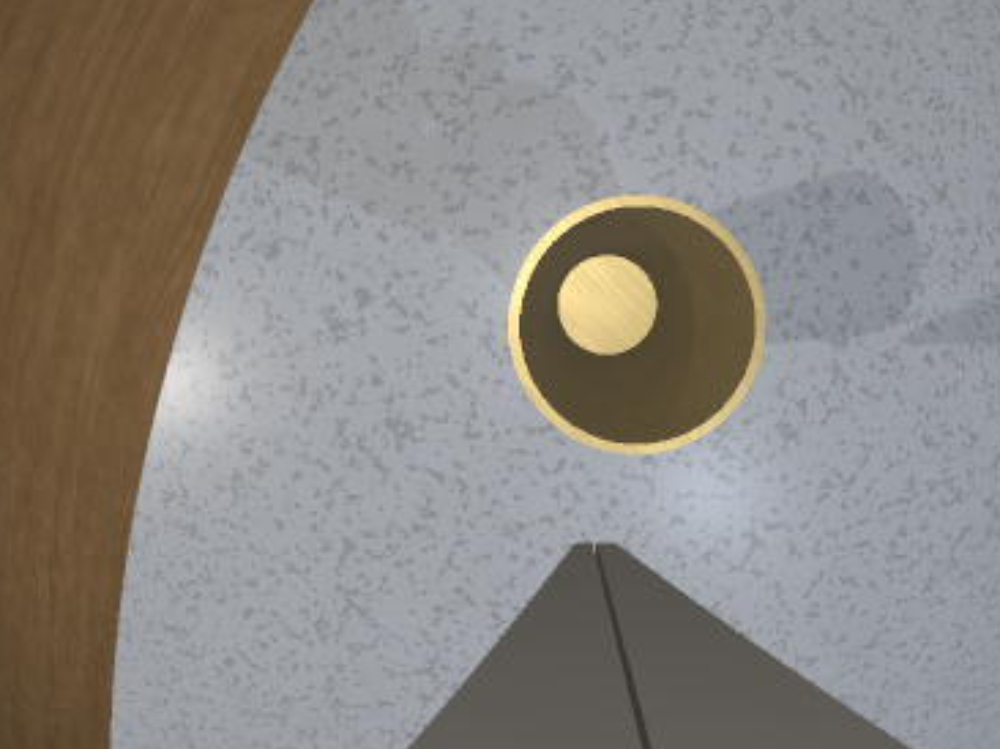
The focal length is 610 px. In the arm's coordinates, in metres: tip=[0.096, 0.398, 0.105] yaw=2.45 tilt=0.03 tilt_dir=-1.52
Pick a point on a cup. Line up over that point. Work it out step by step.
Cup: at (637, 323)
Going straight down, the gripper lands at: (574, 402)
Offset right in the image ≈ 0.029 m
Offset up in the image ≈ 0.036 m
Image right, in the arm's axes = (cos(yaw), sin(yaw)) = (cos(2.45), sin(2.45)) = (-0.770, 0.638)
Image up, in the arm's axes = (-sin(yaw), cos(yaw)) = (-0.638, -0.770)
Move = offset right × image right + offset up × image up = 0.029 × (-0.770, 0.638) + 0.036 × (-0.638, -0.770) = (-0.045, -0.009) m
Target = tip + move = (0.096, 0.398) + (-0.045, -0.009) = (0.051, 0.389) m
Distance to move = √((-0.045)² + (-0.009)²) = 0.046 m
Lined up to begin with (within 0.02 m)? 0.046 ≥ 0.02, so no
